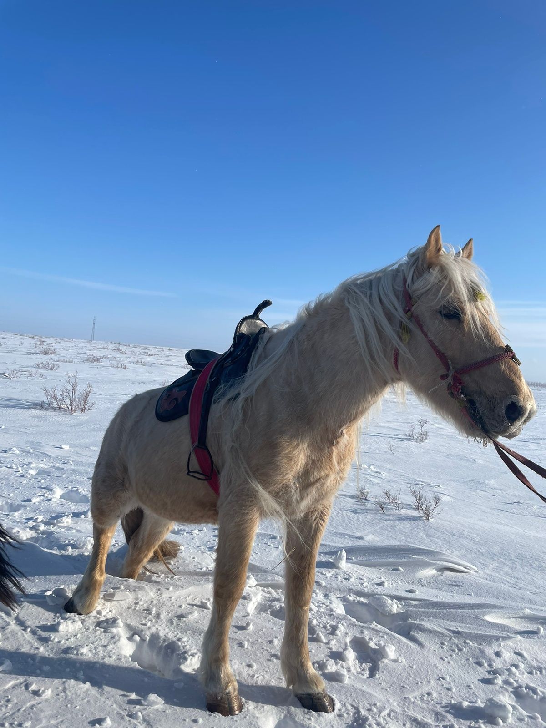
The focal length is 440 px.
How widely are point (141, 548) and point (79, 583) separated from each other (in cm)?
50

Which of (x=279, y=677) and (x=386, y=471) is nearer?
(x=279, y=677)

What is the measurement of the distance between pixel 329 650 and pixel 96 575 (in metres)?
1.53

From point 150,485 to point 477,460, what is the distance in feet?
22.9

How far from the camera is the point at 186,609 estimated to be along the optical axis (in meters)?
2.89

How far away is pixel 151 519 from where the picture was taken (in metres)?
3.33

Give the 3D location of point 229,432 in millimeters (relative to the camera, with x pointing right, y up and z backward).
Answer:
(-224, -353, -2285)

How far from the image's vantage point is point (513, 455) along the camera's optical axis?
2148mm

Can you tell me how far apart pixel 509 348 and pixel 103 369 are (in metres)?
17.1

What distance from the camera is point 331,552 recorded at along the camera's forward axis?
13.0 feet

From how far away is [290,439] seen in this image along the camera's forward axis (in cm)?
212

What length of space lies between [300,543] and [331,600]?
95 cm

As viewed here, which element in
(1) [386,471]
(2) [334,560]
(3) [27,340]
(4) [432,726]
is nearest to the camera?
(4) [432,726]

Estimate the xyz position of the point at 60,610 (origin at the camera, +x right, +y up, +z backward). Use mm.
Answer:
(-1294, -1504, -2703)

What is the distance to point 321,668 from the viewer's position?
2465 mm

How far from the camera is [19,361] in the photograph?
18.2m

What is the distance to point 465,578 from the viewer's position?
3506mm

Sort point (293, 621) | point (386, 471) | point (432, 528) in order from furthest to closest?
point (386, 471), point (432, 528), point (293, 621)

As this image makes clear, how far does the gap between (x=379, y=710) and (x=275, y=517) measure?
3.35 feet

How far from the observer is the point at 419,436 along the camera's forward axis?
900 centimetres

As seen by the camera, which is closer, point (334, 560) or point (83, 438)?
point (334, 560)

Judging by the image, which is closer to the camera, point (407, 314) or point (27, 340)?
point (407, 314)

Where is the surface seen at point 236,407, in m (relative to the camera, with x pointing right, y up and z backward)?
(-0.19, -0.22, -2.29)
